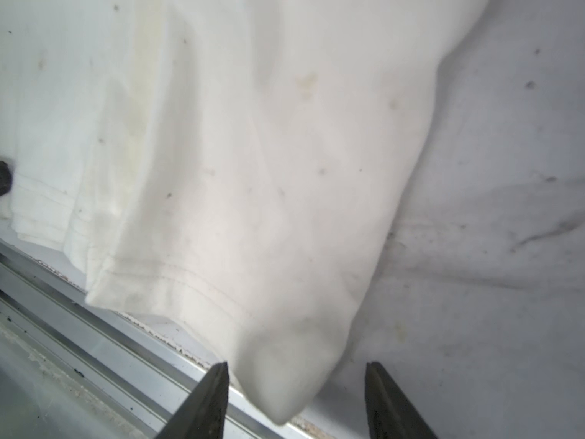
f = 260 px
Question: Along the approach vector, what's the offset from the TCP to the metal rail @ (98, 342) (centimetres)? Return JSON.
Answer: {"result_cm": 6}

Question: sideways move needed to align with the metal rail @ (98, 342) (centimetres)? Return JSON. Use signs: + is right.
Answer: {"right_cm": -13}

